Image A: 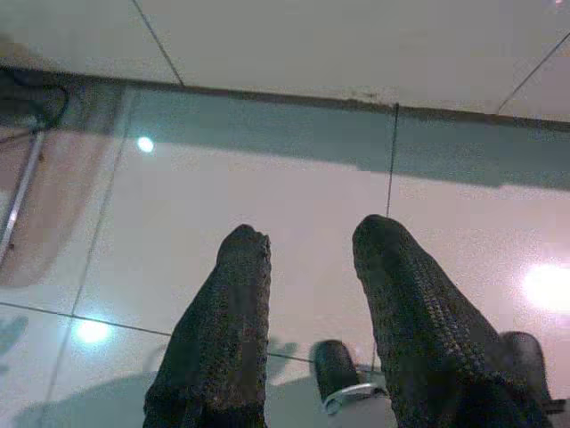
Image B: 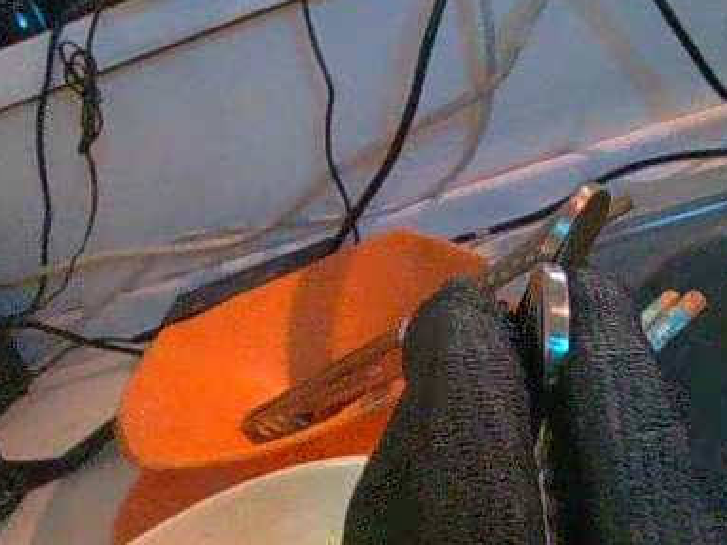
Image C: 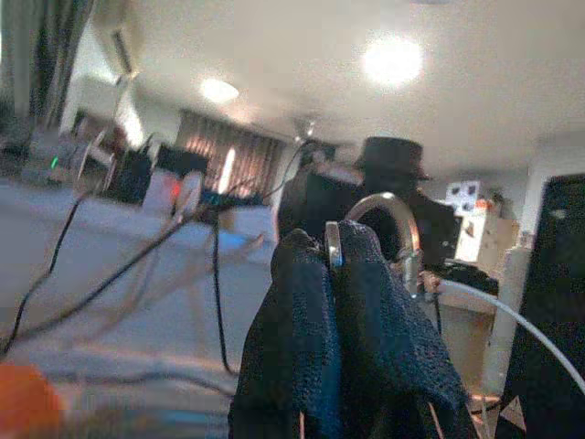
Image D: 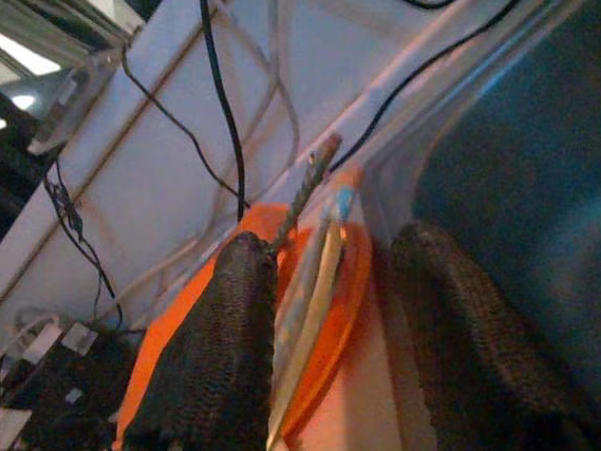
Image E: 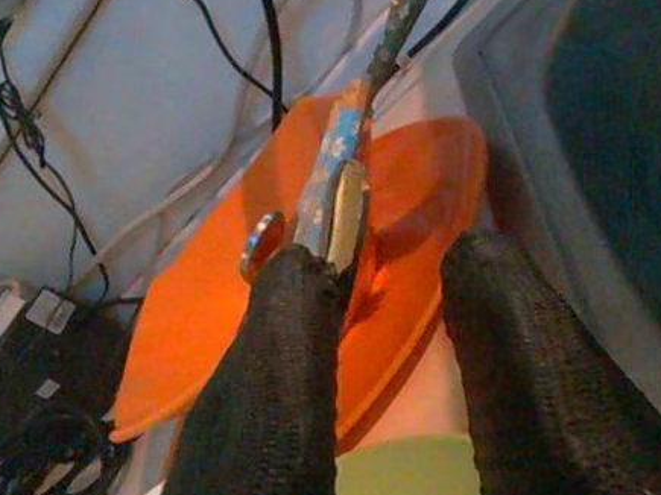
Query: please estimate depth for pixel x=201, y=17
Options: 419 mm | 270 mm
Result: 419 mm
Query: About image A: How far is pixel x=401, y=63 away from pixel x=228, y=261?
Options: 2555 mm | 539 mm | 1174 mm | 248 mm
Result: 539 mm
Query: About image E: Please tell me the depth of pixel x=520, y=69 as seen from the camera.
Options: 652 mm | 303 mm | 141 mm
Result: 303 mm
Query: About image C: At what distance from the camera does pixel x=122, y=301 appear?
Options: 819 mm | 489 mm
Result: 489 mm
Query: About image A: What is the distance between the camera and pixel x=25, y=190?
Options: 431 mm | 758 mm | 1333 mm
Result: 758 mm
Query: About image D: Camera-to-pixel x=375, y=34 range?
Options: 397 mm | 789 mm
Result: 397 mm
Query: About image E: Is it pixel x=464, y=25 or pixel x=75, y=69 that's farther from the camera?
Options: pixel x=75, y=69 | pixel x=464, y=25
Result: pixel x=75, y=69
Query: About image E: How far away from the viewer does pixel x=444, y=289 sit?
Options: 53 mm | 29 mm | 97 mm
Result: 97 mm
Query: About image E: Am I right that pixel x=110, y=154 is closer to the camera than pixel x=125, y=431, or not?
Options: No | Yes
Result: No
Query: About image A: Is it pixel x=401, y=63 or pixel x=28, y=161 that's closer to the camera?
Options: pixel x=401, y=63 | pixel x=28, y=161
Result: pixel x=401, y=63
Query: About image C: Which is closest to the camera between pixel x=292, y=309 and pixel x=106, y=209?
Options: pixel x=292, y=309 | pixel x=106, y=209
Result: pixel x=292, y=309
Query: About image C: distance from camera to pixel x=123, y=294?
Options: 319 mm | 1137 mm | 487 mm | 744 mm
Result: 487 mm
